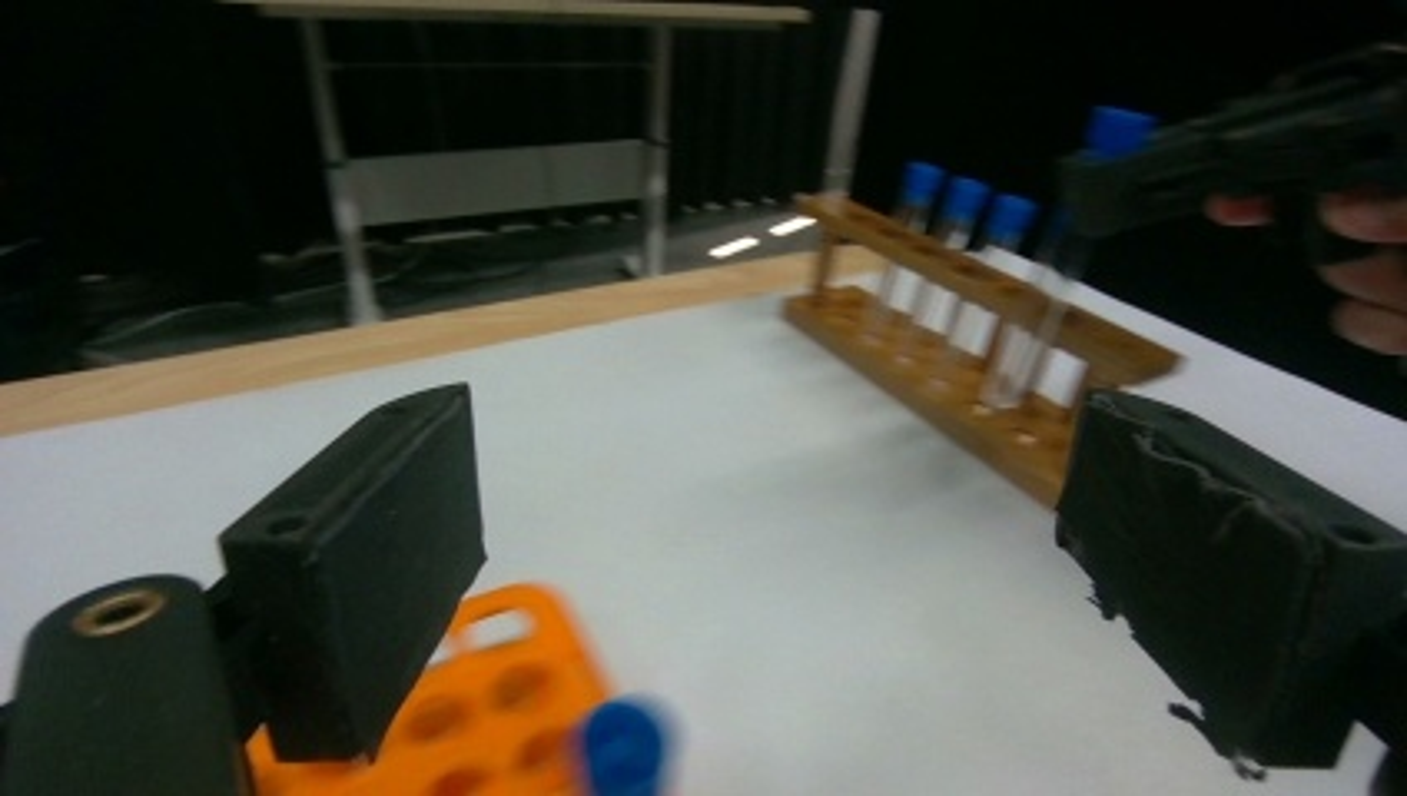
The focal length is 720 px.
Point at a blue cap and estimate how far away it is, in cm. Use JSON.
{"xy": [622, 737], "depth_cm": 11.4}
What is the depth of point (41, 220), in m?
1.56
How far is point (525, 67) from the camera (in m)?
1.96
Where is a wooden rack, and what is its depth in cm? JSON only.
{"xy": [897, 353], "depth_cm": 45.2}
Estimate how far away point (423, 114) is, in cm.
183.7
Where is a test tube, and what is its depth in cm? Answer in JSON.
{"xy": [920, 174], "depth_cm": 40.4}
